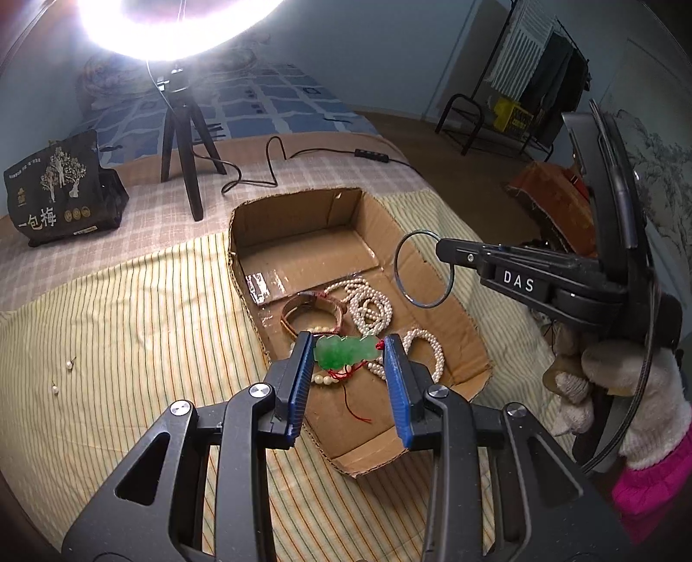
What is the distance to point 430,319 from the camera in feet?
0.903

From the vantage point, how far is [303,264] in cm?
29.8

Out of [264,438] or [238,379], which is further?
[238,379]

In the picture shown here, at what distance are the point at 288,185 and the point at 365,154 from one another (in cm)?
19.5

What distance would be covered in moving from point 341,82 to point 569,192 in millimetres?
1561

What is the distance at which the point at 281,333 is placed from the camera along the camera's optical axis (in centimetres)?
24.7

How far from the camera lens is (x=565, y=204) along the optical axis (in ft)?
3.576

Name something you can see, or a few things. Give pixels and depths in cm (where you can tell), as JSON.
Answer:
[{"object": "black snack bag", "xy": [60, 190]}, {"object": "yellow striped cloth", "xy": [129, 325], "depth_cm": 20.6}, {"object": "bangle", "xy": [424, 269]}, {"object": "open cardboard box", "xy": [471, 341], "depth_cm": 23.4}, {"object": "green jade pendant", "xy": [347, 351], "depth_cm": 12.2}, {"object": "brown bracelet", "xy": [313, 311]}]

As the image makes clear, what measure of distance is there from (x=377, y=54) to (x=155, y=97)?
138.3cm

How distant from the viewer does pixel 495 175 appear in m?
1.562

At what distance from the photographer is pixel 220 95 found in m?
0.654

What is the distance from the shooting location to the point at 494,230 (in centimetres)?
111.6

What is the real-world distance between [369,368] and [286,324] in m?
0.087

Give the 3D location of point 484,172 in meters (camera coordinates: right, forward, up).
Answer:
(0.916, 1.521, 0.664)

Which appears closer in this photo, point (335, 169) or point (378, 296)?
point (378, 296)

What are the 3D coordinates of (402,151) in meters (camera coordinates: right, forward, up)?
(0.316, 1.369, 0.679)

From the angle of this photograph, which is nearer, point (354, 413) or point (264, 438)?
point (264, 438)

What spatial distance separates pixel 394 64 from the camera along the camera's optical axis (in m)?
1.399
